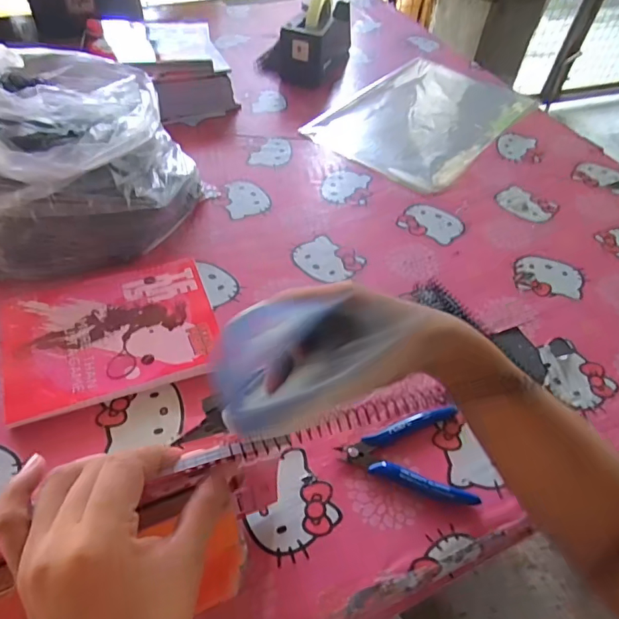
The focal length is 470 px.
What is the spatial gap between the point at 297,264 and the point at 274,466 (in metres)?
0.252

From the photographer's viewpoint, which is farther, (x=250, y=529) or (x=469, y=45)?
(x=469, y=45)

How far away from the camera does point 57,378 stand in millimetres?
433

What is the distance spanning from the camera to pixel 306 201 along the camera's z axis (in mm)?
656

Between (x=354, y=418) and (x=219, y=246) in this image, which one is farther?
(x=219, y=246)

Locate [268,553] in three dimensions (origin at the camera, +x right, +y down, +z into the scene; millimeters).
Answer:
(-31, 188, 365)

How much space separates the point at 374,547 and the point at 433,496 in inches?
2.59

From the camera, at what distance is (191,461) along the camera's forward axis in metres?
0.253

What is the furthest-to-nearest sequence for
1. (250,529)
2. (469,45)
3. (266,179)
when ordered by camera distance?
(469,45) → (266,179) → (250,529)

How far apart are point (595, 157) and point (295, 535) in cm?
74.8

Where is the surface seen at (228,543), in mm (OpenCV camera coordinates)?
(-61, 176, 357)

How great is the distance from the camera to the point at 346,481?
15.91 inches

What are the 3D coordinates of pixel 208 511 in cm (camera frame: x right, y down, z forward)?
(-5.2, 10.4, 24.3)

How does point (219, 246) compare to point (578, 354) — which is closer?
point (578, 354)

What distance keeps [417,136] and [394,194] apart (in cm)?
15.3

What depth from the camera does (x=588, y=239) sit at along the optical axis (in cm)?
63.7

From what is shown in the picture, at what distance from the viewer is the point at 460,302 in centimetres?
54.2

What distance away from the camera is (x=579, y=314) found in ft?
1.792

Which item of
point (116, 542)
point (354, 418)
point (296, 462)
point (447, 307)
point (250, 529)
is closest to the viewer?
point (116, 542)

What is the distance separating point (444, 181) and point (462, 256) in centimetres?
15.8

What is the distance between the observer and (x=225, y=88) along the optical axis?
0.761m

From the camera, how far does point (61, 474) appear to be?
0.755ft

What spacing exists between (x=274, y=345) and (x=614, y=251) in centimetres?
58.5
